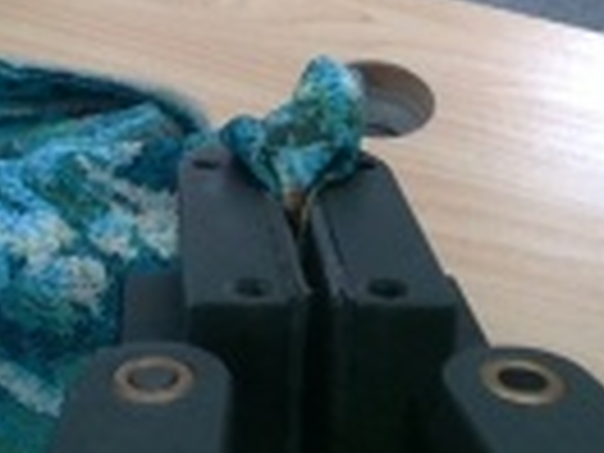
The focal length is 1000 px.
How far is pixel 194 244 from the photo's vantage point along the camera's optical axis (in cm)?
9.0

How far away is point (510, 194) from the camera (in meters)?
0.39

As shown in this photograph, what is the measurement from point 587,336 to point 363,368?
0.28m

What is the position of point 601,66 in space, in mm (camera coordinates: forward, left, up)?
(448, -130, 71)

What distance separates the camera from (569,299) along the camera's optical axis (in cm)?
35.7

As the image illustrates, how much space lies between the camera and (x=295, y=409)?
0.09 m

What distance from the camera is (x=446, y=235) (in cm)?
37.4

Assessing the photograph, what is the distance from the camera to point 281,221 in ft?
0.32

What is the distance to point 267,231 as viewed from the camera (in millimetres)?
95

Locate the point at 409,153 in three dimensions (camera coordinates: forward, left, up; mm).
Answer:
(402, -42, 30)

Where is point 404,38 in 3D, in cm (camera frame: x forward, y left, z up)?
(45.4, -4.5, 8.5)

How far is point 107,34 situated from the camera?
442mm

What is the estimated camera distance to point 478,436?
0.226 feet
